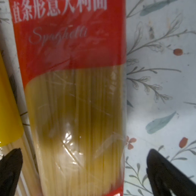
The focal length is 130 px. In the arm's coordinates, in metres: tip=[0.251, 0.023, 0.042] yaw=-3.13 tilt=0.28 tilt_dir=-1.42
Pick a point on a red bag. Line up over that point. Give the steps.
Red bag: pixel (74, 71)
Going straight down, the gripper lands at: (82, 156)
Offset right in the picture: about -0.005 m
Offset up in the picture: about 0.059 m
Picture right, in the arm's axes = (cos(yaw), sin(yaw)) = (cos(-3.13), sin(-3.13)) = (-1.000, -0.012)
Picture up, in the arm's axes = (-sin(yaw), cos(yaw)) = (0.012, -1.000)
Move = offset right * picture right + offset up * picture up = -0.005 * (-1.000, -0.012) + 0.059 * (0.012, -1.000) = (0.006, -0.059) m
Target = tip + move = (0.251, 0.023) + (0.006, -0.059) = (0.257, -0.036) m
Length of the move = sqrt(0.006^2 + (-0.059)^2) = 0.059 m
Already lined up (within 0.02 m)? 0.059 >= 0.02, so no
